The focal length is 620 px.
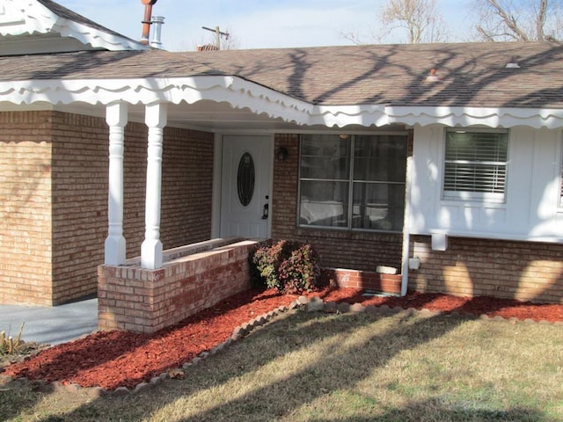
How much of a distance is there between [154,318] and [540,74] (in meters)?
7.37

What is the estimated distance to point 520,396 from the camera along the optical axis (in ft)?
17.6

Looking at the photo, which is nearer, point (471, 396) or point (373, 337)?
point (471, 396)

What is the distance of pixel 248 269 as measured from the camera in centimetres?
939

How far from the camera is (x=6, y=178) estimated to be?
8273 mm

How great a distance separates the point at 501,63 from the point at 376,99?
3408mm

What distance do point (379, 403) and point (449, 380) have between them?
37.5 inches

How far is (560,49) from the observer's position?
1212 cm

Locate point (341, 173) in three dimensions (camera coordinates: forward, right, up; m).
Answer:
(11.71, 1.14, 0.71)

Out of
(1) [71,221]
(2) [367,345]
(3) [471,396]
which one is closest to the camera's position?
(3) [471,396]

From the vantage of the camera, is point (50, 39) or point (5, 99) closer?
point (5, 99)

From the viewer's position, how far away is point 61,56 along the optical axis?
8672 millimetres

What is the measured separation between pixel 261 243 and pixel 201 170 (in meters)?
3.02

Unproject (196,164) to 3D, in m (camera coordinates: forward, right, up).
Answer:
(11.88, -1.64, 0.89)

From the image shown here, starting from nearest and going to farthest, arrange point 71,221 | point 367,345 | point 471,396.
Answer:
point 471,396, point 367,345, point 71,221

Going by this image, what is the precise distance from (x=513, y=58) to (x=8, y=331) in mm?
9711

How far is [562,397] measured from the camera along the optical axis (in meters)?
5.37

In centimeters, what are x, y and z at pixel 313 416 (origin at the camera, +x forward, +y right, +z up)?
(486, 25, -162)

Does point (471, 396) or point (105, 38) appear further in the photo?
point (105, 38)

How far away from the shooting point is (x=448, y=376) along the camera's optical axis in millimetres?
5844

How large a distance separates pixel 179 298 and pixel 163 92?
243cm

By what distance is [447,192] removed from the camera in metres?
9.33

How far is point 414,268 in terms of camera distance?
9461 millimetres
